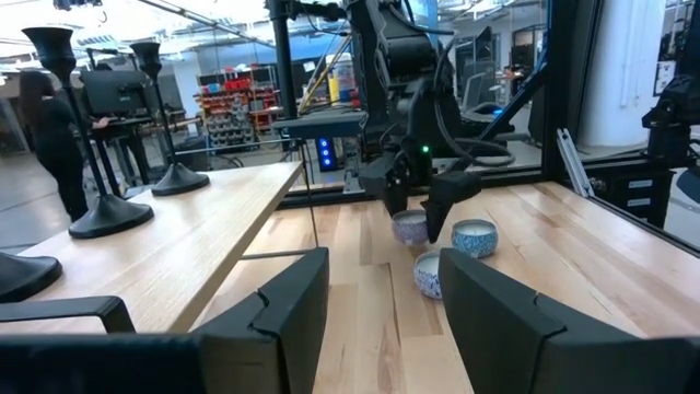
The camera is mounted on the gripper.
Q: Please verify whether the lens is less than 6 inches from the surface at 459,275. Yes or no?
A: yes
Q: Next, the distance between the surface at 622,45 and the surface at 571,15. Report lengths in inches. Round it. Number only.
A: 141
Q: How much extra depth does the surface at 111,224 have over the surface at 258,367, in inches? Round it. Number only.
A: 11
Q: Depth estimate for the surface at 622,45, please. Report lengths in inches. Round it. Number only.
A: 130
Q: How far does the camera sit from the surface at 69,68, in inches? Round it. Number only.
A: 12
